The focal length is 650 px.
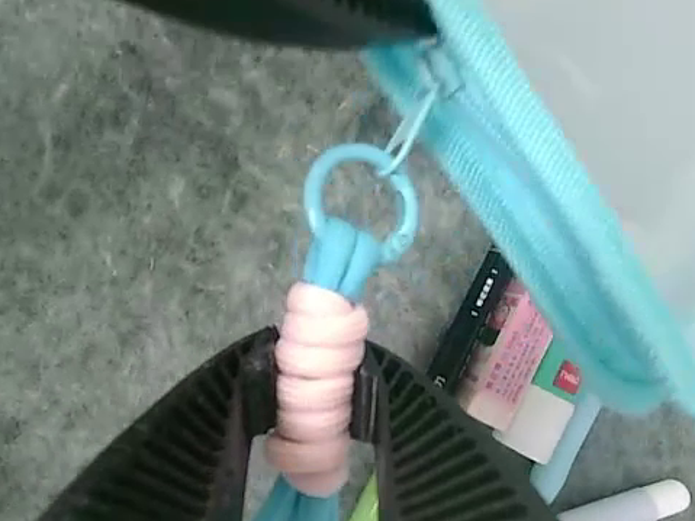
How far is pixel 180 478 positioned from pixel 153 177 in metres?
0.129

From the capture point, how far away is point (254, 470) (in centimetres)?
20.9

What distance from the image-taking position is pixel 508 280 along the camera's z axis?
21.3 centimetres

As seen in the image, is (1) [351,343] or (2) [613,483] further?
(2) [613,483]

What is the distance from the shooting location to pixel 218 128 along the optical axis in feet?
0.674

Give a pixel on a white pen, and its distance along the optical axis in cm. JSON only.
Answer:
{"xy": [623, 513], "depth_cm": 22.4}

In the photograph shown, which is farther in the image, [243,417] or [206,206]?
[206,206]

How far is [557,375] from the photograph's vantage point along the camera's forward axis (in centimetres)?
21.0

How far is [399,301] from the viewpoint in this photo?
0.713ft

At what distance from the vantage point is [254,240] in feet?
0.682

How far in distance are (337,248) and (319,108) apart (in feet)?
0.329

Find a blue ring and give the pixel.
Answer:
(359, 196)

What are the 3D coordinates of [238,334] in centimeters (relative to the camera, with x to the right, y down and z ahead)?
(-3.5, 2.4, 20.8)

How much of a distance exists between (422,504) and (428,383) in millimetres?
29

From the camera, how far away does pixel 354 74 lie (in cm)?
21.2

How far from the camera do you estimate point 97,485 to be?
87 mm

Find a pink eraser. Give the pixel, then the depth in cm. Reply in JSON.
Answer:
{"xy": [517, 360], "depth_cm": 20.9}

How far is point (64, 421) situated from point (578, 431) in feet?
0.552

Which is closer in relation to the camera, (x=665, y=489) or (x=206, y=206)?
(x=206, y=206)

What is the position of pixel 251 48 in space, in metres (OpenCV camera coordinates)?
(-0.030, -0.067, 0.207)
